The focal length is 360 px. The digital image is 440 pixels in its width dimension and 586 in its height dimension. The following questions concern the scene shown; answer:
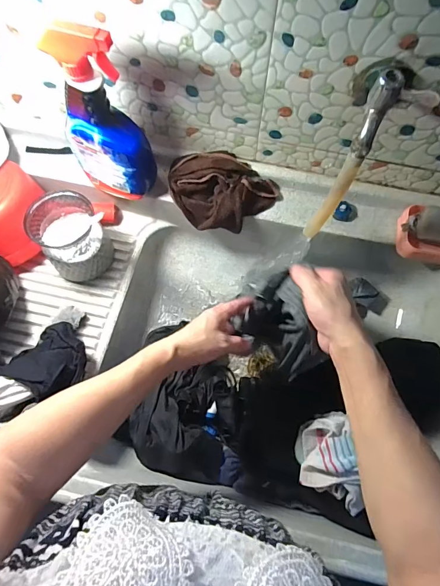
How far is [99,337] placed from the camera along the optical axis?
0.603 m

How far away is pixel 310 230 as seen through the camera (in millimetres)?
552

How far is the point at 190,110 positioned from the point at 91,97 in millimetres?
146

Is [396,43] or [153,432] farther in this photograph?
[153,432]

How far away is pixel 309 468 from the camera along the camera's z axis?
52.5 centimetres

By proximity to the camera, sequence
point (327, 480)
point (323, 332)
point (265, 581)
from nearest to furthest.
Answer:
point (265, 581), point (323, 332), point (327, 480)

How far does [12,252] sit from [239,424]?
485 mm

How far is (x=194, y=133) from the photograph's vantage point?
1.897ft

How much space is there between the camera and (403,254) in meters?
0.578

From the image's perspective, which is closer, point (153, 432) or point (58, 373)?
point (58, 373)

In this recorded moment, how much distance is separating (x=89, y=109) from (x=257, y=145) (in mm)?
256

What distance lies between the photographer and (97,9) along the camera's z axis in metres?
0.413

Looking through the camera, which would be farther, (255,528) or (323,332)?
(323,332)

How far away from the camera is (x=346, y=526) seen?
20.02 inches

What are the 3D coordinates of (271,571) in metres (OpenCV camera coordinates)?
(0.031, 0.168, 0.220)

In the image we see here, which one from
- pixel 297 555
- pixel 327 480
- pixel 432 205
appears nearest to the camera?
pixel 297 555

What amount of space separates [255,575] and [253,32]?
1.624ft

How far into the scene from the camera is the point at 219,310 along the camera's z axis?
493mm

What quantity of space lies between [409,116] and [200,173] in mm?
307

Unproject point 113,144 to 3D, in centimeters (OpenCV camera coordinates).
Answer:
(-15.4, -21.6, 51.6)

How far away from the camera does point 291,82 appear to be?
448mm

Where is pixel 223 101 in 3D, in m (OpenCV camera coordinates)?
(0.005, -0.273, 0.502)

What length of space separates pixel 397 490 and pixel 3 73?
2.439ft
